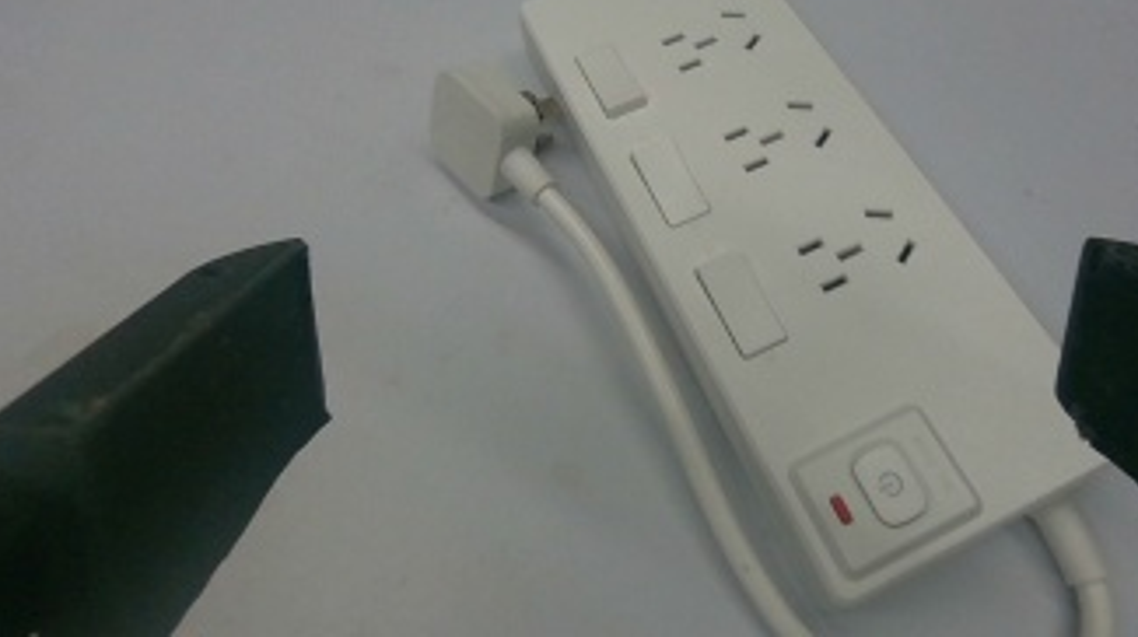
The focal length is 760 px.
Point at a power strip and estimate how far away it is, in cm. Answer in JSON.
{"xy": [870, 351], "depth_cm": 20.2}
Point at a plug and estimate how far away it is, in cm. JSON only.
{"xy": [488, 117], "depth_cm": 23.5}
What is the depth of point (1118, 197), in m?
0.246
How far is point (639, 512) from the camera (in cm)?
20.9
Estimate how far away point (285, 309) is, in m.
0.083
